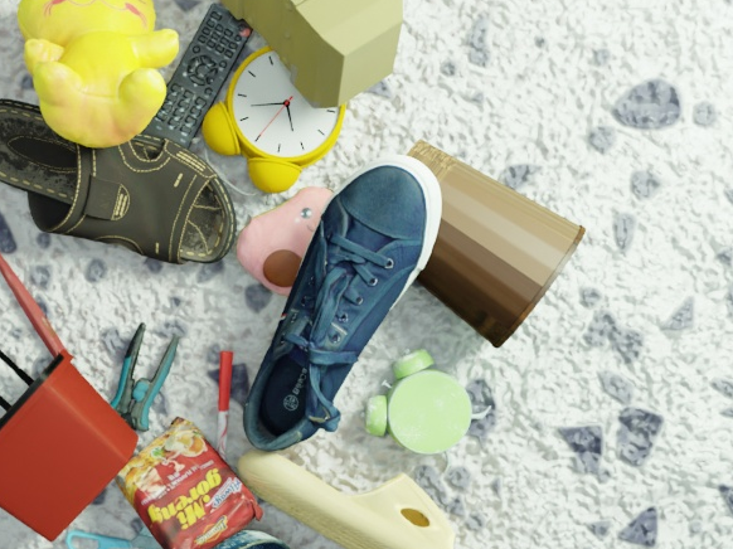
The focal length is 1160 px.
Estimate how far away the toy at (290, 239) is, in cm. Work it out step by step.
Edge pixels: (319, 186), (272, 291)
Actual size across the line of sight: about 10.8 cm
Size in the image = sqrt((319 - 272)^2 + (291 - 186)^2) = 115 px
Distance = focal length * actual size / size in the image = 1160 * 10.8 / 115 = 108.9 cm
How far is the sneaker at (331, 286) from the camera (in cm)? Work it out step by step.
Edge pixels: (415, 158), (268, 450)
Actual size across the line of sight: about 28.4 cm
Size in the image = sqrt((415 - 268)^2 + (450 - 158)^2) = 327 px
Distance = focal length * actual size / size in the image = 1160 * 28.4 / 327 = 100.7 cm
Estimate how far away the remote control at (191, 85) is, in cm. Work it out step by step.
Edge pixels: (232, 15), (165, 138)
Actual size across the line of sight: about 13.3 cm
Size in the image = sqrt((232 - 165)^2 + (138 - 15)^2) = 140 px
Distance = focal length * actual size / size in the image = 1160 * 13.3 / 140 = 110.2 cm
